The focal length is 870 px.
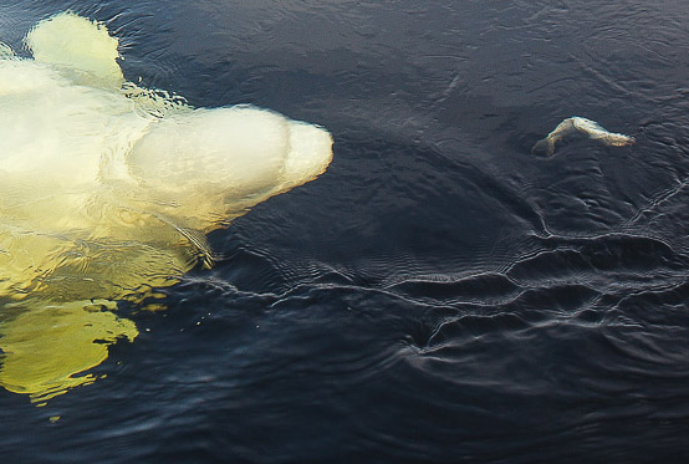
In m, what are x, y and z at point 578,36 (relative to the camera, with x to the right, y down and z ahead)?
(1.89, -1.60, 7.26)

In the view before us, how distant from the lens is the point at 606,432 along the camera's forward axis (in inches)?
183

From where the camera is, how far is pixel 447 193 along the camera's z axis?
6010 millimetres

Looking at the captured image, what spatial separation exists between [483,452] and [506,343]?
0.74 m

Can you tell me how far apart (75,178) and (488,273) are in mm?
2793

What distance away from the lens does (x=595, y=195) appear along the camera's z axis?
19.3 feet

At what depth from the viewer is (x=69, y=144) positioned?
5953mm

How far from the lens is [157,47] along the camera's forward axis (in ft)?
23.9

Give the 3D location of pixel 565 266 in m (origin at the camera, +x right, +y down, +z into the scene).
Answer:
(1.32, 0.20, 5.46)

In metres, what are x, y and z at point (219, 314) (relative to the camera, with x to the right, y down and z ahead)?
(-0.76, 0.50, 5.24)

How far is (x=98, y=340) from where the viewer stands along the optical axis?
5.16 m

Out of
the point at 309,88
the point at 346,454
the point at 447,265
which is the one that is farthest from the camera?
the point at 309,88

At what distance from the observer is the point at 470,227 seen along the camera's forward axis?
228 inches

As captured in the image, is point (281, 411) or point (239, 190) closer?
point (281, 411)

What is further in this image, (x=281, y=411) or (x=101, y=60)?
(x=101, y=60)

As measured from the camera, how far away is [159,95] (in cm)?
676

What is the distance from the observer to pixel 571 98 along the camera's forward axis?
6.67m

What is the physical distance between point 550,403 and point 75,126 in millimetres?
3710

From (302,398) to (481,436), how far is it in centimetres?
95

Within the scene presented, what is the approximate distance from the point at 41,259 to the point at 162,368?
1176 mm

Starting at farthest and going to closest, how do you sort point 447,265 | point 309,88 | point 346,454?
point 309,88 > point 447,265 > point 346,454

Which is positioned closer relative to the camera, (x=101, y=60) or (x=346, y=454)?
(x=346, y=454)

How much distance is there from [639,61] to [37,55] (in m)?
4.87
